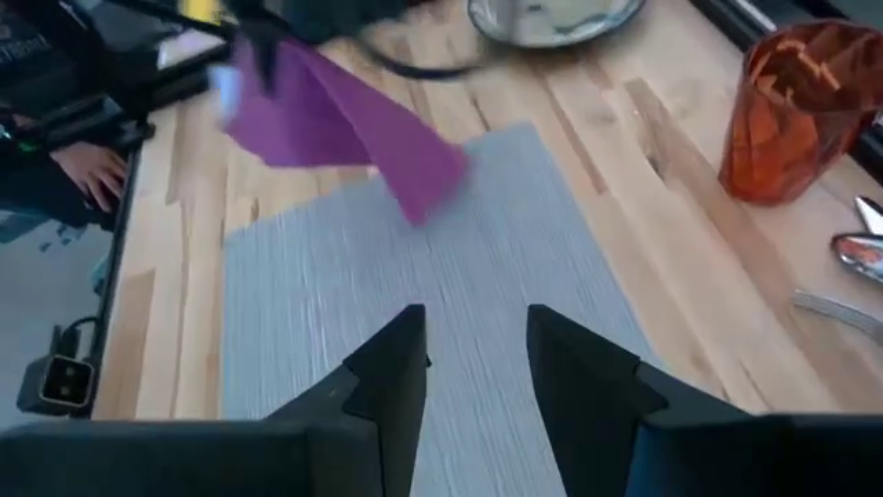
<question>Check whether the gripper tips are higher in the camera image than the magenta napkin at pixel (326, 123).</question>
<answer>no</answer>
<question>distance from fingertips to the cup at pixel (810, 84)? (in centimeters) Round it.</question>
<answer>39 centimeters</answer>
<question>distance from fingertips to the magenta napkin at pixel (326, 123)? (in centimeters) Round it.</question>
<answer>32 centimeters</answer>
